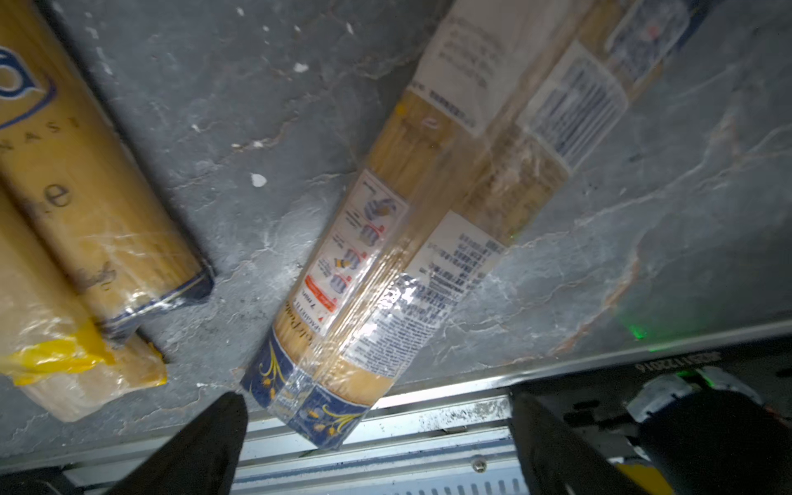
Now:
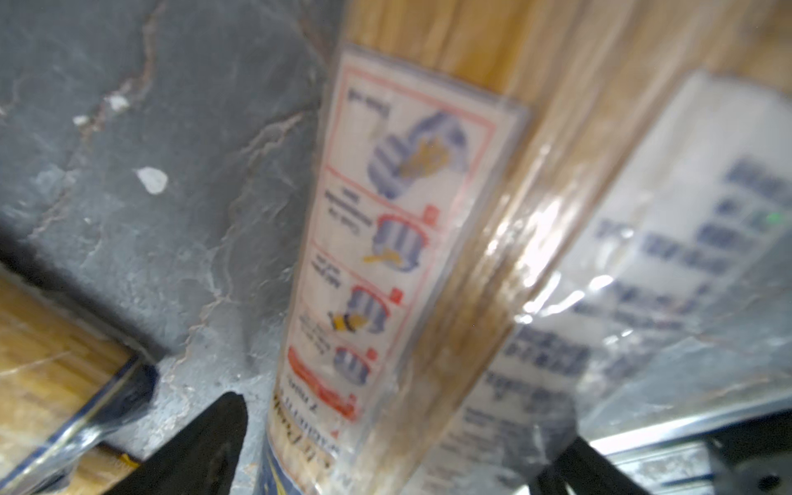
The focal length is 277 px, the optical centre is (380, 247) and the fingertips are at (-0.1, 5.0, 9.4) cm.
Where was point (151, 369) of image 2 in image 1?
[211, 279]
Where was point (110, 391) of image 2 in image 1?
[193, 282]
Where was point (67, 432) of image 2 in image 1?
[170, 296]
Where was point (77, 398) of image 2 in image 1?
[178, 280]
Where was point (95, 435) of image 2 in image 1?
[181, 303]
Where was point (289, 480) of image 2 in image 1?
[283, 353]
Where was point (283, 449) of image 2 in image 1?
[285, 333]
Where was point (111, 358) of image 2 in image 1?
[195, 265]
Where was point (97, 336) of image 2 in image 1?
[190, 252]
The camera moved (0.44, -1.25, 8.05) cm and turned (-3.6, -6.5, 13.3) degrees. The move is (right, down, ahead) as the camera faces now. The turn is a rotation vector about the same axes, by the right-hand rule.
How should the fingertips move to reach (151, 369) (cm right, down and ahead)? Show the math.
Same point in image 1: (211, 279)
Lens distortion: small
Corrected for the turn = (211, 279) rotated by (3.6, 6.5, -13.3) degrees = (261, 292)
Disparity in x = 261 - 151 = 110 px
Pixels from centre = 261 - 380 = -119 px
Depth = (focal length * move right - pixels from centre * move ahead) / disparity = (277 * 0.44 - (-119) * 8.05) / 110 = (121.88 - (-957.95)) / 110 = 1079.83 / 110 = 9.8 cm
Right of the camera: about -8.1 cm
Down from the camera: about 4.1 cm
Offset = (right, down, depth) - fingertips = (-8.1, 4.1, 9.8) - (-0.1, 5.0, 9.4) = (-8.0, -0.9, 0.4) cm
Is that point where the fingertips would close? no
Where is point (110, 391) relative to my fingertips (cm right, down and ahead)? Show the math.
Same point in image 1: (193, 282)
Lens distortion: small
Corrected for the turn = (193, 282) rotated by (3.6, 6.5, -13.3) degrees = (247, 298)
Disparity in x = 247 - 110 = 137 px
Pixels from centre = 247 - 380 = -133 px
Depth = (focal length * move right - pixels from centre * move ahead) / disparity = (277 * 0.44 - (-133) * 8.05) / 137 = (121.88 - (-1070.65)) / 137 = 1192.53 / 137 = 8.7 cm
Right of the camera: about -8.4 cm
Down from the camera: about 4.2 cm
Offset = (right, down, depth) - fingertips = (-8.4, 4.2, 8.7) - (-0.1, 5.0, 9.4) = (-8.3, -0.8, -0.7) cm
Is that point where the fingertips would close? no
